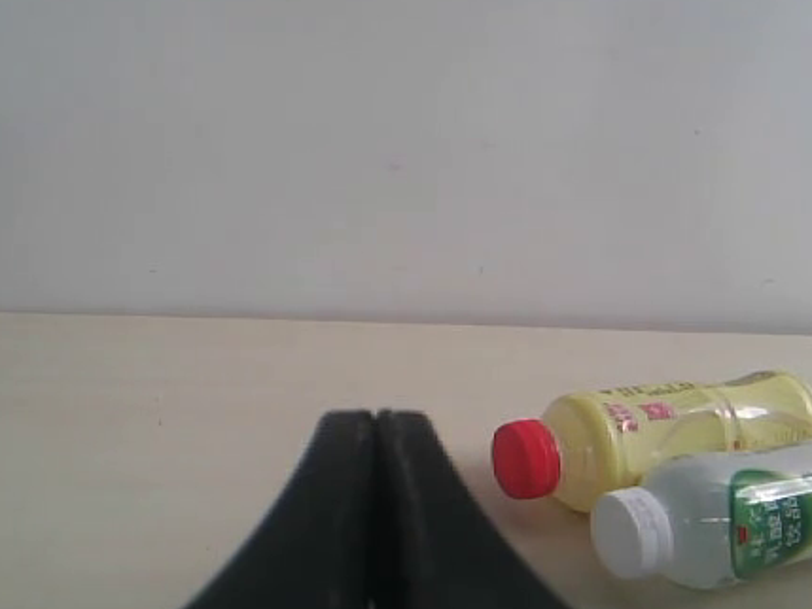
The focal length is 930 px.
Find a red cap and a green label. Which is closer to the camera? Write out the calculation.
Red cap: pixel (525, 458), depth ≈ 49.1 cm
Green label: pixel (778, 519), depth ≈ 44.6 cm
Comparison: 44.6 < 49.1
Answer: green label
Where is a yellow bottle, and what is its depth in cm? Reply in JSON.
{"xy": [597, 439], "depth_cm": 48.9}
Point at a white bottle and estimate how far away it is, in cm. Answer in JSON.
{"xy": [710, 521], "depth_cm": 43.6}
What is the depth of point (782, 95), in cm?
72.2
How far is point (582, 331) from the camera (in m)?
0.743
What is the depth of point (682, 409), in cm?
51.6
